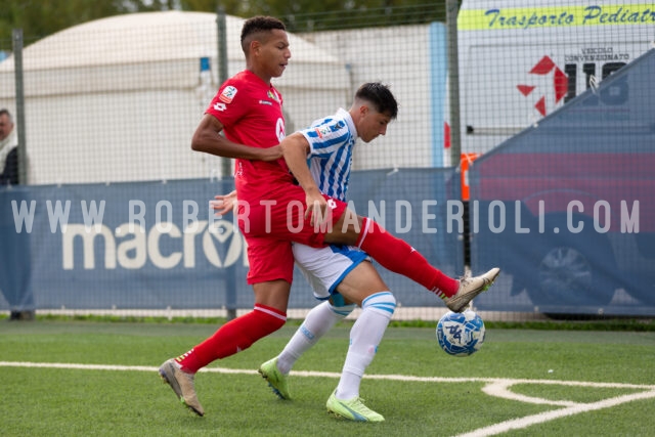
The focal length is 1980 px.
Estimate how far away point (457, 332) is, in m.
11.609
